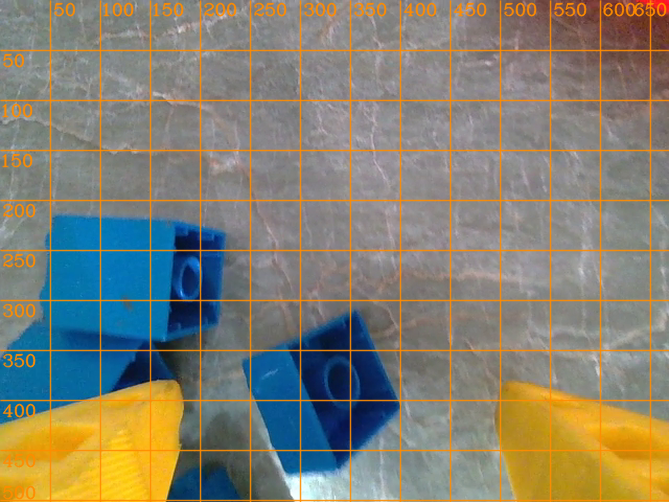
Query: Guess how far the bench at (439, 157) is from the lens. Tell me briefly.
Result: The bench at (439, 157) is at a depth of 12.8cm.
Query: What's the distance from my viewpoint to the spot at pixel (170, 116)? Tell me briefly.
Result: The depth of the spot at pixel (170, 116) is 14.5cm.
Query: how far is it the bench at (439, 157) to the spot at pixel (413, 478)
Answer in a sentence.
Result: The spot at pixel (413, 478) lies at a distance from the bench at (439, 157) of about 9.9cm.
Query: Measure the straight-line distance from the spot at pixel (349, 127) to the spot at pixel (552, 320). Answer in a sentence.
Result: distance from the spot at pixel (349, 127) to the spot at pixel (552, 320) is roughly 8.6cm
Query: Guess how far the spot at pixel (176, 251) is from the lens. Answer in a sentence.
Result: The estimated depth of the spot at pixel (176, 251) from the camera is 12.0cm.
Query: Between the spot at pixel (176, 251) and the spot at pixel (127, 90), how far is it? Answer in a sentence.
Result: distance from the spot at pixel (127, 90) to the spot at pixel (176, 251) is roughly 7.1cm
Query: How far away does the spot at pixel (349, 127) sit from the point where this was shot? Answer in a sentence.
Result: From the lens, the spot at pixel (349, 127) is about 13.3cm away.
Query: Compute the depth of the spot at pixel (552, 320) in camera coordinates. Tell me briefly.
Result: The spot at pixel (552, 320) is at a depth of 12.0cm.
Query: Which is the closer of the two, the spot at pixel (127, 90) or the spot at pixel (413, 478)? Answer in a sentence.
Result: Comparing the spot at pixel (127, 90) with the spot at pixel (413, 478), the nearer to the camera is the spot at pixel (413, 478).
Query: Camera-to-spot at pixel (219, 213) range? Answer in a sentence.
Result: Seen from the camera, the spot at pixel (219, 213) lies at a depth of 14.0cm.
